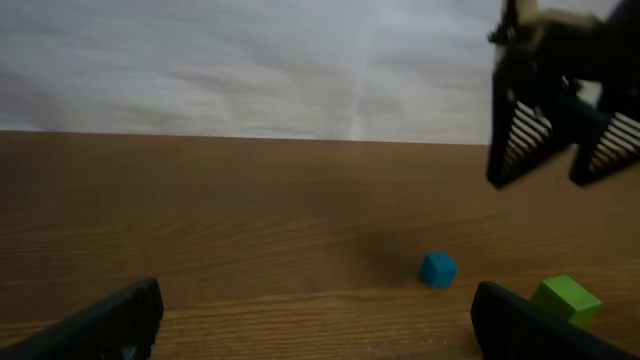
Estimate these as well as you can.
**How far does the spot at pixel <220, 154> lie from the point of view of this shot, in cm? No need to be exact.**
56 centimeters

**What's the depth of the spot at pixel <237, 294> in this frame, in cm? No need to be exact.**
31 centimeters

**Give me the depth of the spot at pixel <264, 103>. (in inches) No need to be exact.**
24 inches

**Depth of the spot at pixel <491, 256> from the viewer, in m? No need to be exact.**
0.41 meters

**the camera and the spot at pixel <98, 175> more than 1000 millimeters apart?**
no

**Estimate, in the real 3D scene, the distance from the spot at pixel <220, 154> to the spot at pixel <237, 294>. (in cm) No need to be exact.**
30 centimeters

